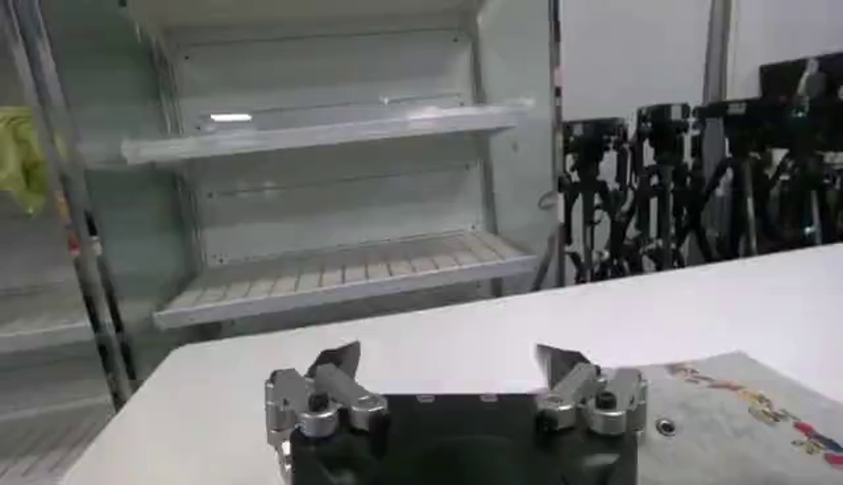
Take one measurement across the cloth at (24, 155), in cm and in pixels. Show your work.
Physical size ≈ 20.1 cm
Edges: (24, 107), (24, 210)
Apparent size = 210 − 107 = 103 px
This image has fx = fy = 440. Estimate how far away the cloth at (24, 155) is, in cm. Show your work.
Depth = focal length × physical size ÷ apparent size = 440 × 20.1 ÷ 103 = 85.9 cm
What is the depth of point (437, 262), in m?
1.150
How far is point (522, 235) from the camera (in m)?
1.197
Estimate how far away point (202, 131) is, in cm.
125.2
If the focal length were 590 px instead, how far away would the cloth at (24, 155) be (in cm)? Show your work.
Depth = focal length × physical size ÷ apparent size = 590 × 20.1 ÷ 103 = 115.1 cm
